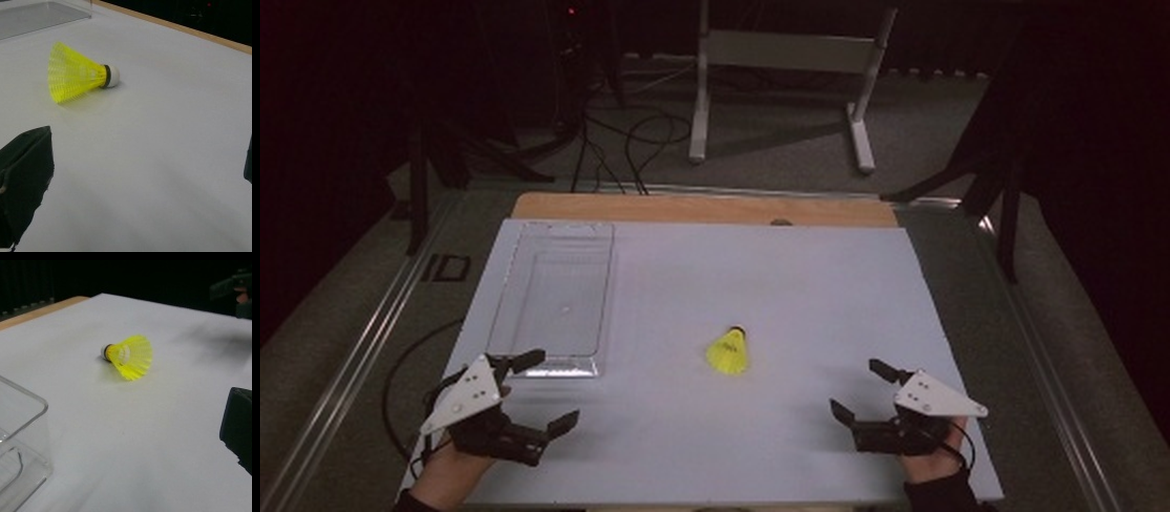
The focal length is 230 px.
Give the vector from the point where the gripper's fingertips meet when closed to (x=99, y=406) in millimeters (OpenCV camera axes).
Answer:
(-24, 18, 170)

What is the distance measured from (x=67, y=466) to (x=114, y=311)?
1.513 feet

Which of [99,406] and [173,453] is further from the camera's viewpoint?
[99,406]

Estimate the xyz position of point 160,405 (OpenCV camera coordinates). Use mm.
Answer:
(42, 25, 300)

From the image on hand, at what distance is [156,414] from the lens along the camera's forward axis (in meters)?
0.286

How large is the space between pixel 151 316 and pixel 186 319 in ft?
0.268

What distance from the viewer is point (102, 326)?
49.9 cm

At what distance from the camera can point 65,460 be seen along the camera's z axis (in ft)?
0.704

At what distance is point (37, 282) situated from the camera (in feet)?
6.949

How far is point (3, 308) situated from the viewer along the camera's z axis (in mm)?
2048

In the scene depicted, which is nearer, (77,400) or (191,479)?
(191,479)

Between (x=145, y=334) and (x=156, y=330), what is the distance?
3.4cm

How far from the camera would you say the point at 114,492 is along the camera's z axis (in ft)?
0.647

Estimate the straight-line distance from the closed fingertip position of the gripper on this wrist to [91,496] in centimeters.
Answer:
11.7

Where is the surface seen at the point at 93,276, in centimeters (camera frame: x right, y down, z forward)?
(-22.4, -74.0, 151.6)

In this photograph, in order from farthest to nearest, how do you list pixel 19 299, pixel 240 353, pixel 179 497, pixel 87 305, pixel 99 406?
1. pixel 19 299
2. pixel 87 305
3. pixel 240 353
4. pixel 99 406
5. pixel 179 497

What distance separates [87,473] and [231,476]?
13.3cm

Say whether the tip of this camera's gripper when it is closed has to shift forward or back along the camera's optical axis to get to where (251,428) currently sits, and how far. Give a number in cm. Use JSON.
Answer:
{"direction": "back", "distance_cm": 3.0}

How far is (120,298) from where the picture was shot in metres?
0.690

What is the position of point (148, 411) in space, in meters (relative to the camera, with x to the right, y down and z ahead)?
(0.026, 0.032, 0.289)

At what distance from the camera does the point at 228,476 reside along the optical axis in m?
0.229

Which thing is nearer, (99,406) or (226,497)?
(226,497)

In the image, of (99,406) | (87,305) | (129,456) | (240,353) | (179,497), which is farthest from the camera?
(87,305)

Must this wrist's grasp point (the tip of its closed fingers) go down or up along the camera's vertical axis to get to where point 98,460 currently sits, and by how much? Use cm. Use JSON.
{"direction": "down", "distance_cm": 6.5}

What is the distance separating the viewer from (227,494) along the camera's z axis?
21.4 cm

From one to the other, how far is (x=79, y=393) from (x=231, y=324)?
42.9 cm
